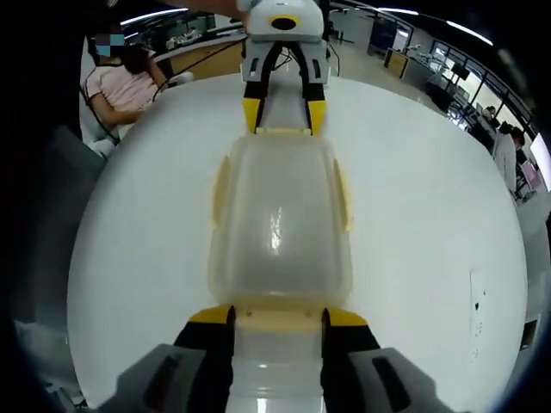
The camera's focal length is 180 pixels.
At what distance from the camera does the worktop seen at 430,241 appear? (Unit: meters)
0.147
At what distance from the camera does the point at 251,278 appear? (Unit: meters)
0.123
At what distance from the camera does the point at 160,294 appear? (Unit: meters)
0.127
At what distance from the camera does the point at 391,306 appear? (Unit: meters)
0.122
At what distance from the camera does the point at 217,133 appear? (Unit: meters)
0.207
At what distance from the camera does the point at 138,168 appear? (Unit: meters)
0.188
